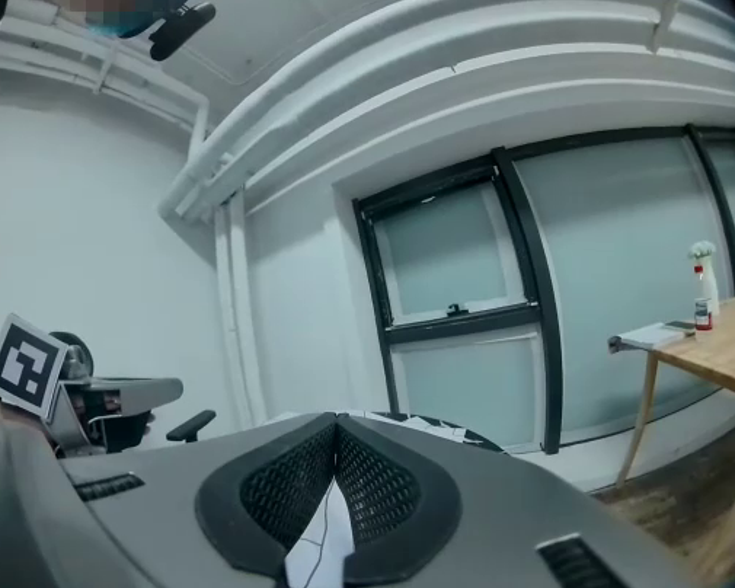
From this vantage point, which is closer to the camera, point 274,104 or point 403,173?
point 274,104

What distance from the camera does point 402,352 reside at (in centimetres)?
130.7

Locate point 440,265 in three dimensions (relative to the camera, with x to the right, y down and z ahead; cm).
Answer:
(41.8, -16.2, 124.5)

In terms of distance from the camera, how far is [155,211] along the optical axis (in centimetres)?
104.5

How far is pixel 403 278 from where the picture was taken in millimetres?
1328

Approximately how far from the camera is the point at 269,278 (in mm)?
1317

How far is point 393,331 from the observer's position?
1.278 meters

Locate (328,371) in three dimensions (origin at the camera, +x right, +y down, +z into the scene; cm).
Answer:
(-20.6, 41.9, 112.2)

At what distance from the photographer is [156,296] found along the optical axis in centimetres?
99.8

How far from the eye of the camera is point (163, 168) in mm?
1107

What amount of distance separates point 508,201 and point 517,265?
1.115ft

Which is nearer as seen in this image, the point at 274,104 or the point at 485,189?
the point at 274,104

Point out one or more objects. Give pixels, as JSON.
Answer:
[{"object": "cloth", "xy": [315, 562]}]

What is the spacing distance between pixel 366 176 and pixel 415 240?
463 mm

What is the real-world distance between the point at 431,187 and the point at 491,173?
0.338 metres

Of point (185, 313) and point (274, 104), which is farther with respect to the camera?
point (185, 313)

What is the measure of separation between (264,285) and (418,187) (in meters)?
1.139

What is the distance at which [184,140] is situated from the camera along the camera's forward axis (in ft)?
4.139
